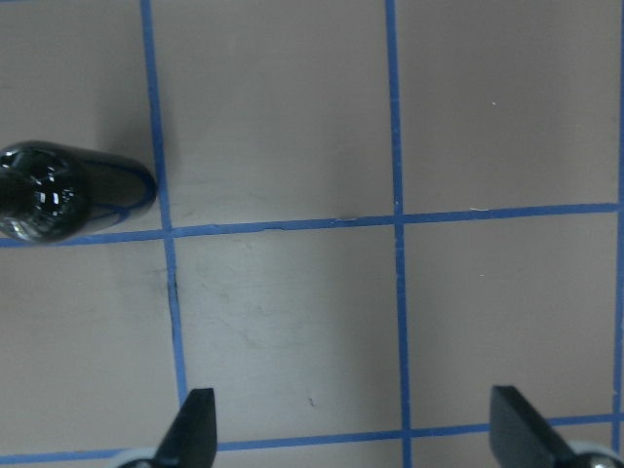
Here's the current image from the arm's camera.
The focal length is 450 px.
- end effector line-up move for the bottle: Left by 18.1 centimetres, up by 7.1 centimetres
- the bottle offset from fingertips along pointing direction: 14.8 centimetres
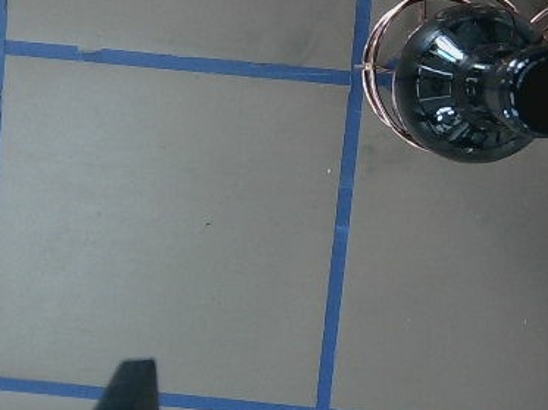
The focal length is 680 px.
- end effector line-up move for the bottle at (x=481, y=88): Right by 5.1 centimetres, up by 6.1 centimetres
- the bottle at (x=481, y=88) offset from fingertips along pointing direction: 10.0 centimetres
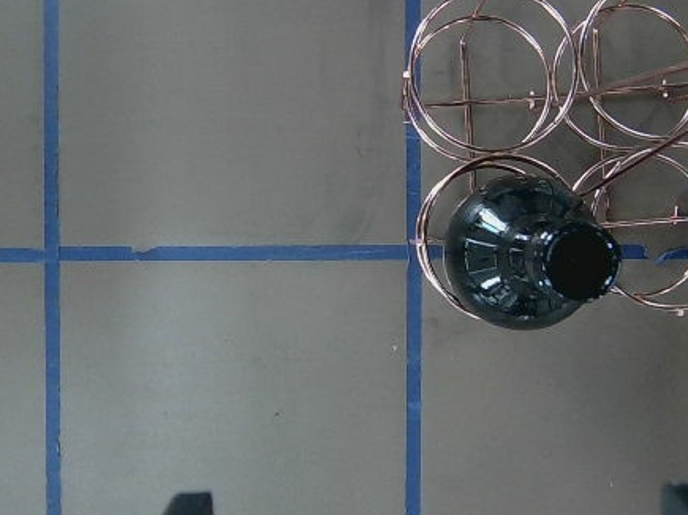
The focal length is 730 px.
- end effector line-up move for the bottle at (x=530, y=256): Right by 4.0 centimetres, up by 4.2 centimetres
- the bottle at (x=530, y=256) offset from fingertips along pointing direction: 9.8 centimetres
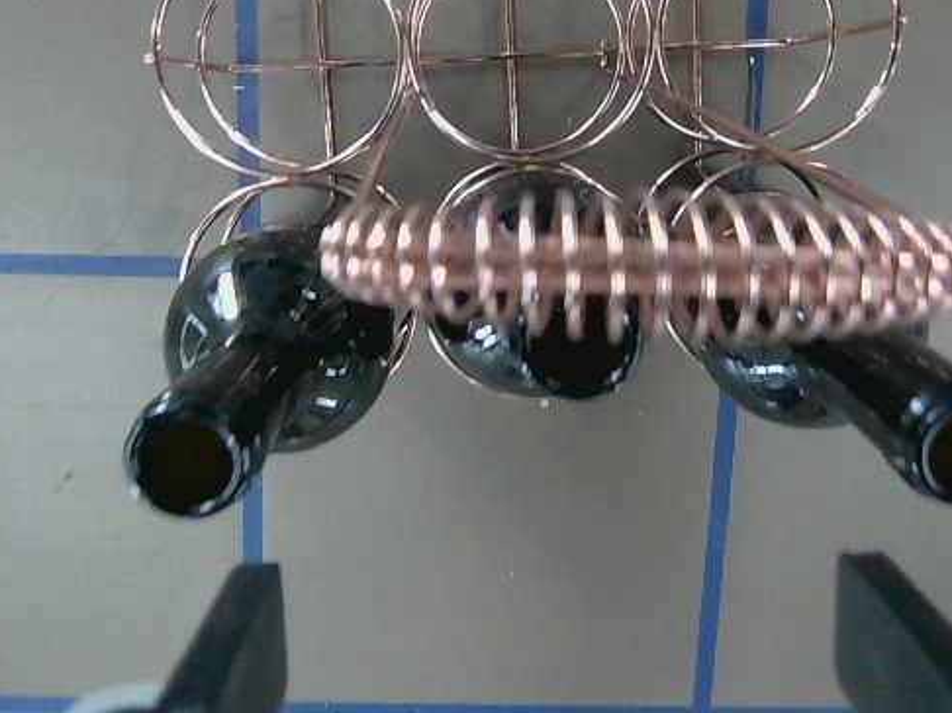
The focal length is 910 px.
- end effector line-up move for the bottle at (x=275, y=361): Left by 6.4 centimetres, up by 2.4 centimetres
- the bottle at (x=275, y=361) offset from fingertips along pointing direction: 6.7 centimetres
